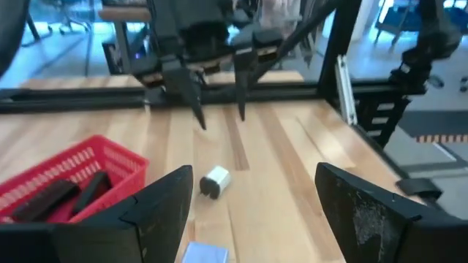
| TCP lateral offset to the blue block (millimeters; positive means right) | -48 |
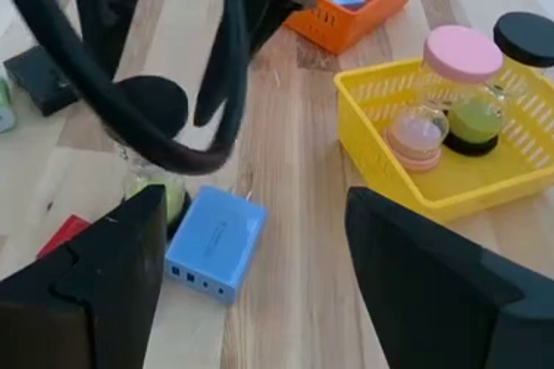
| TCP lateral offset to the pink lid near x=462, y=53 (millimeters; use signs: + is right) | 137 |
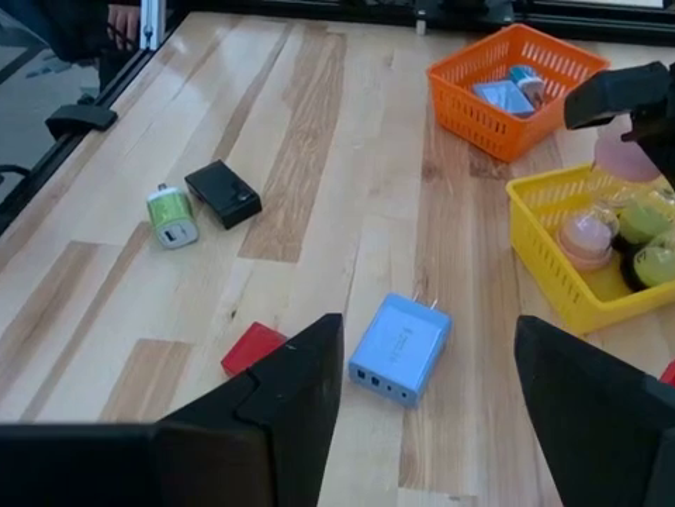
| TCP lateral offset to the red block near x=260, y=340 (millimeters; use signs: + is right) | -88 |
